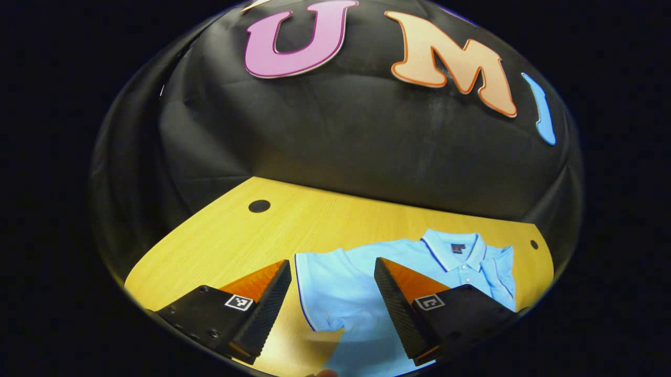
The depth at the point at (253, 285) is three inches.
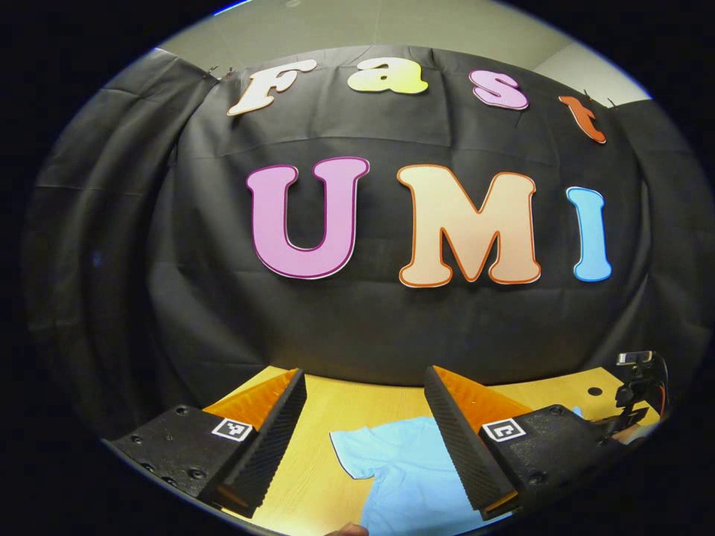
The depth at the point at (273, 269) is twenty-one inches.
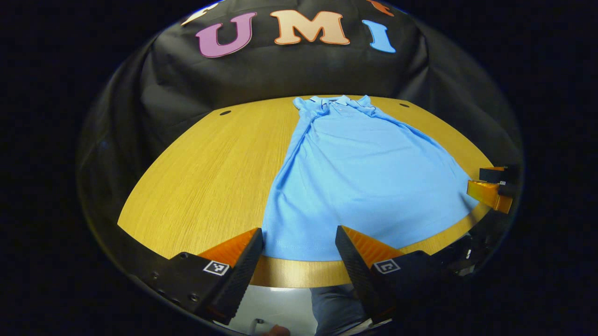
The depth at the light blue polo shirt near (359, 177) is eight inches.
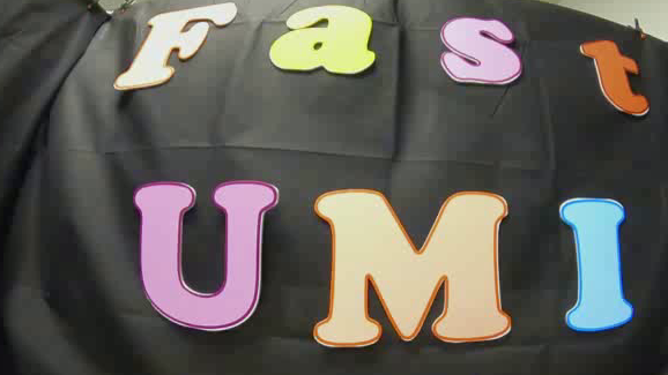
The depth at the point at (452, 203) is twenty-four inches.
